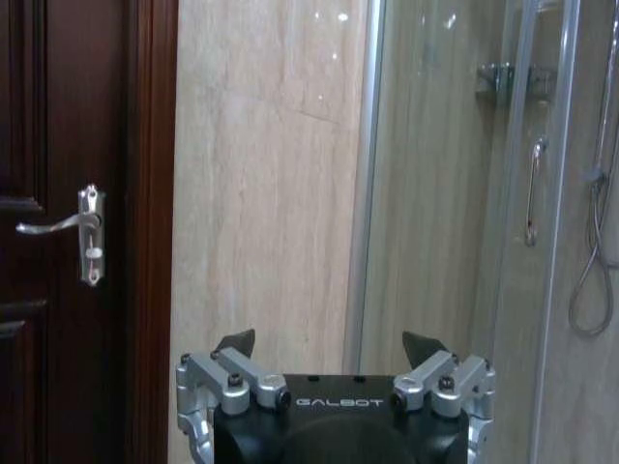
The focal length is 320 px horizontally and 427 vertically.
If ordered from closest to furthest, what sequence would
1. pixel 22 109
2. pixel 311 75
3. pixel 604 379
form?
pixel 22 109
pixel 311 75
pixel 604 379

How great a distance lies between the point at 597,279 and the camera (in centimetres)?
112.0

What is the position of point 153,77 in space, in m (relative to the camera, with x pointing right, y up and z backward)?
(-0.300, 0.214, -0.579)

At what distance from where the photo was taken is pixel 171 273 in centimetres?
64.0

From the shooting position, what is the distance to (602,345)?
1.109m

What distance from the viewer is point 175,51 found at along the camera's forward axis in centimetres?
59.5

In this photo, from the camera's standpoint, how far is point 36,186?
573 millimetres

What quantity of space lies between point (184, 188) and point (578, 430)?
1.476 metres

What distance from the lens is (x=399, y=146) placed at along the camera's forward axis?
0.864 metres

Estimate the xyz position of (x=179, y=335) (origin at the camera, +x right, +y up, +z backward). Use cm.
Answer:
(-28.6, -16.3, -65.8)

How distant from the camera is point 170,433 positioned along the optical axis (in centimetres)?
66.5

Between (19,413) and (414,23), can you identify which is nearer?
(19,413)

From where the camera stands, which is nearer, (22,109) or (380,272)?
(22,109)

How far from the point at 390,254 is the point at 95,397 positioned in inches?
28.87

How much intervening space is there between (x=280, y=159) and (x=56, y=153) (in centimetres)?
44.2

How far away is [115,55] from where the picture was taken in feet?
2.040

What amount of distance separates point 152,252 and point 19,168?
0.817 feet

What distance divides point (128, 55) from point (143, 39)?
56mm

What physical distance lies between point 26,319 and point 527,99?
1009 millimetres

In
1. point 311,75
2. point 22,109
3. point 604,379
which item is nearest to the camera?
point 22,109

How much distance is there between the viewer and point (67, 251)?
0.608 metres

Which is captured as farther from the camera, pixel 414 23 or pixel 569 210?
pixel 569 210

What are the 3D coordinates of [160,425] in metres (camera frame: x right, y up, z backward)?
(-0.313, -0.292, -0.628)
